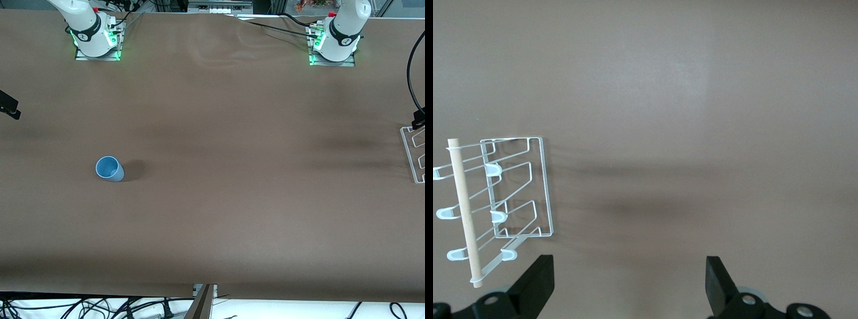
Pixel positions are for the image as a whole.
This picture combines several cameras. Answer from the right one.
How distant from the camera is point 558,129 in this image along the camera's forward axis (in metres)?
0.553

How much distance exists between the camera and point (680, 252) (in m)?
0.601

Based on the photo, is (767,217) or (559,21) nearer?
(559,21)

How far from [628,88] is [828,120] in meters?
0.425

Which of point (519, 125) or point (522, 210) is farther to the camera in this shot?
point (522, 210)

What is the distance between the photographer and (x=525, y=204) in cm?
58.4

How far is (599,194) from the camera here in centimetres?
57.9

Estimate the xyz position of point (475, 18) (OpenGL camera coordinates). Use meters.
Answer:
(-0.346, 0.289, -0.515)

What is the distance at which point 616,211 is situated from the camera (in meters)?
0.585

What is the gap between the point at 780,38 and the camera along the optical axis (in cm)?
50.9

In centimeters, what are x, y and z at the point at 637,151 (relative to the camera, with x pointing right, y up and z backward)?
(-2.3, 2.3, -55.8)

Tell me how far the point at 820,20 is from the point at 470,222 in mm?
737

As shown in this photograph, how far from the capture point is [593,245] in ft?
1.974

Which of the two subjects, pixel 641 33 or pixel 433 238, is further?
pixel 433 238

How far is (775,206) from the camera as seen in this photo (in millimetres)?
575

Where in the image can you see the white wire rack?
(513, 199)

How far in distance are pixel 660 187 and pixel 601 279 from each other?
270 millimetres

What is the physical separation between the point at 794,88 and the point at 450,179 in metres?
0.777
